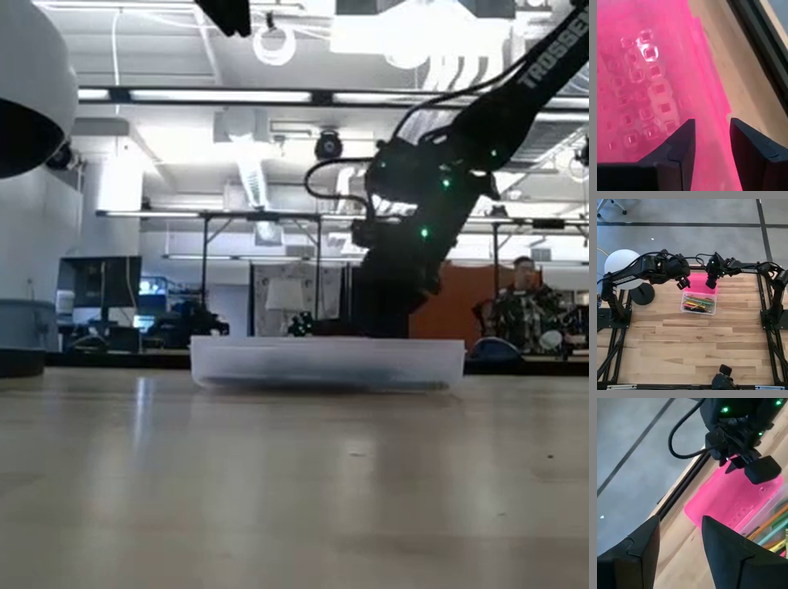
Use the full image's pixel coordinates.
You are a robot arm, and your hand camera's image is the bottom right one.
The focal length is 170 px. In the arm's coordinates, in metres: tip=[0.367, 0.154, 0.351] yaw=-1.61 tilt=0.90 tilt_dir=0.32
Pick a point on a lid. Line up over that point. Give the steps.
Lid: pixel (735, 498)
Going straight down, the gripper lands at: (733, 567)
Offset right in the picture ≈ 0.032 m
Offset up in the picture ≈ 0.163 m
Picture right, in the arm's axes = (cos(yaw), sin(yaw)) = (cos(-1.61), sin(-1.61)) = (-0.039, -0.999)
Picture up, in the arm's axes = (-sin(yaw), cos(yaw)) = (0.999, -0.039)
Move = offset right · picture right + offset up · picture up = 0.032 · (-0.039, -0.999) + 0.163 · (0.999, -0.039) = (0.162, -0.038) m
Goal = tip + move = (0.367, 0.154) + (0.162, -0.038) = (0.529, 0.116) m
Distance to move = √(0.162² + (-0.038)²) = 0.166 m
Lined up before the move (within 0.02 m)? 0.166 ≥ 0.02, so no
